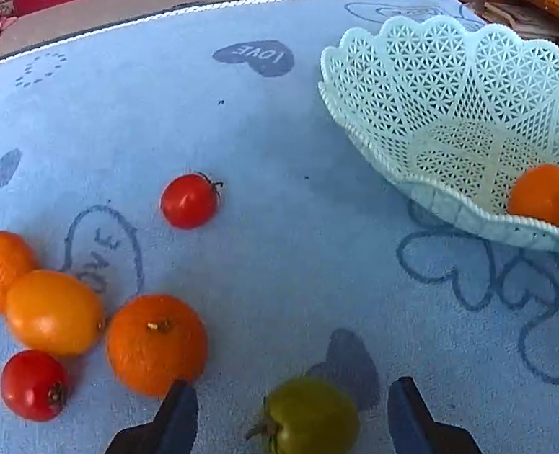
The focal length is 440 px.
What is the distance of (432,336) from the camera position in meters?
0.179

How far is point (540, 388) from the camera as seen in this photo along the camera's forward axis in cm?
15.7

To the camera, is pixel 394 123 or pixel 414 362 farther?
pixel 394 123

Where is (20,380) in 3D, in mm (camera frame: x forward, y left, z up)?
(138, 98, -54)

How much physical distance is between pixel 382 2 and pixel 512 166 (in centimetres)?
31.3

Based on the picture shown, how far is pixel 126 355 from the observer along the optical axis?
5.70 inches

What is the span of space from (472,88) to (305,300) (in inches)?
8.24

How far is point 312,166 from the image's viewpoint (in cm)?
25.3

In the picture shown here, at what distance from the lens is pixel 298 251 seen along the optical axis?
21.1 centimetres

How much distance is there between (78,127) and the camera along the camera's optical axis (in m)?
0.285

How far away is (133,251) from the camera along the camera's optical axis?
0.210 m

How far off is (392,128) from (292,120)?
2.54 inches

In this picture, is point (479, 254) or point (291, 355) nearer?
point (291, 355)

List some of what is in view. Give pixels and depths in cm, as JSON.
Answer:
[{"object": "oval orange", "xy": [54, 313], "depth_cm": 15.4}, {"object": "pale mint lattice basket", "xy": [442, 88], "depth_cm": 29.2}, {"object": "green tomato", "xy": [309, 424], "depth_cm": 12.9}]

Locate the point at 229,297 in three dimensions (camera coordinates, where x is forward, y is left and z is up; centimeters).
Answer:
(19.3, 2.2, -3.1)

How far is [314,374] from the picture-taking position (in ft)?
0.552

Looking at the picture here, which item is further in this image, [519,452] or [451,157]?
[451,157]

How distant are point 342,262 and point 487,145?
0.138 metres
